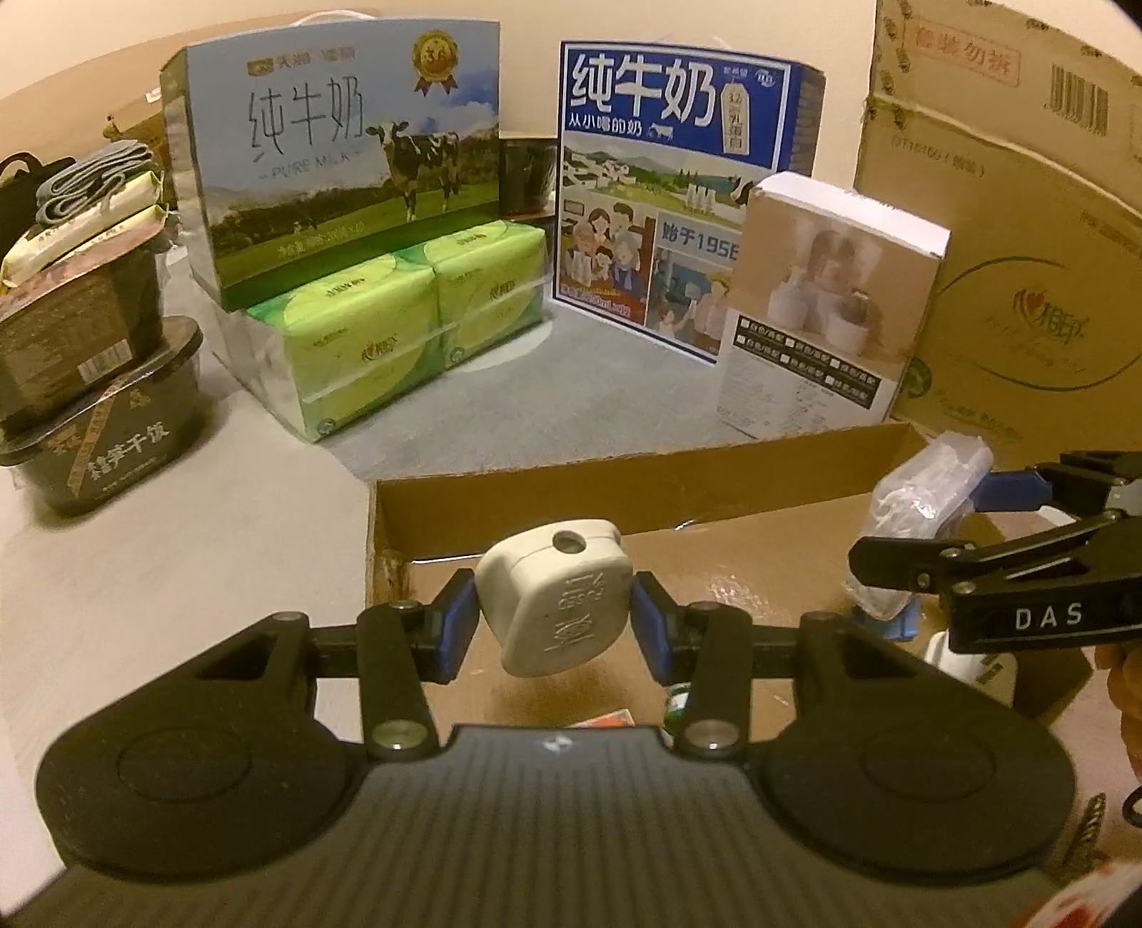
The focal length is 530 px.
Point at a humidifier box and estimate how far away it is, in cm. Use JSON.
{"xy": [829, 300], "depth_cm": 28.9}
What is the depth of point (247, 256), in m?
0.304
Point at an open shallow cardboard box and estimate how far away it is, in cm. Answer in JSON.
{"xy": [643, 493], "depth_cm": 28.0}
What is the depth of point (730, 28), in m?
0.731
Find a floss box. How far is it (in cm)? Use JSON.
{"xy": [921, 500], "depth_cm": 15.5}
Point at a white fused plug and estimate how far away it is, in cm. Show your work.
Pixel: (561, 597)
Edges: (487, 623), (633, 568)
Apparent size = √((633 − 487)² + (623 − 568)²) = 156 px
Physical size ≈ 4.2 cm
Depth = focal length × physical size ÷ apparent size = 530 × 4.2 ÷ 156 = 14.3 cm
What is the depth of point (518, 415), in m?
0.389
